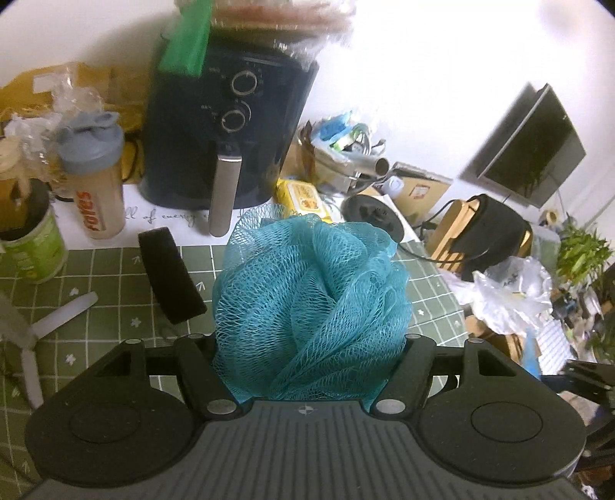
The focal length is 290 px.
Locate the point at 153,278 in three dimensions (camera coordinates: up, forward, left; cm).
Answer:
(-2.6, 30.8, 18.2)

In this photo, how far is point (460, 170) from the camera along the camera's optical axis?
112.5cm

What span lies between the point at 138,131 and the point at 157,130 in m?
0.263

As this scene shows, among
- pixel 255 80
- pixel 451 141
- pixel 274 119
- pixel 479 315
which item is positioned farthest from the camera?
pixel 451 141

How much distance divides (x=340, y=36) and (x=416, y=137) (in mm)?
755

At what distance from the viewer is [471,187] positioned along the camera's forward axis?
47.77 inches

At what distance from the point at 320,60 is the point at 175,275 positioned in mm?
653

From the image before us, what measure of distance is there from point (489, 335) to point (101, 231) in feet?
3.219

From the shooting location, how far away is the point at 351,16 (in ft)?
0.916

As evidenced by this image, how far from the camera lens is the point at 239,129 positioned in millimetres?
347

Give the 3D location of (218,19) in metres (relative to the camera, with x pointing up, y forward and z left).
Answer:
(0.243, 0.207, 0.089)

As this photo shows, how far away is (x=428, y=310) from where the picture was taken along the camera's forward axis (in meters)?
0.530

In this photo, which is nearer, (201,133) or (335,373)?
(335,373)

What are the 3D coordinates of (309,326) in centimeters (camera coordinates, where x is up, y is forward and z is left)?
(-2.2, 8.8, -0.1)

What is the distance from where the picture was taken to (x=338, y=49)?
0.609 meters

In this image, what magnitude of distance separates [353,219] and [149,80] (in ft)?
1.530

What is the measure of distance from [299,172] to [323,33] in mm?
366

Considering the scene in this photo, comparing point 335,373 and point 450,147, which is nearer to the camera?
point 335,373

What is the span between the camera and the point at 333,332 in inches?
3.33

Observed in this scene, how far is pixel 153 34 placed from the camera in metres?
0.436

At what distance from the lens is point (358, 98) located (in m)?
0.752

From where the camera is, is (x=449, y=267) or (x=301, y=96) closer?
(x=301, y=96)

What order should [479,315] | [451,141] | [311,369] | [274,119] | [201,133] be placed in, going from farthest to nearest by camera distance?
[451,141] → [479,315] → [274,119] → [201,133] → [311,369]
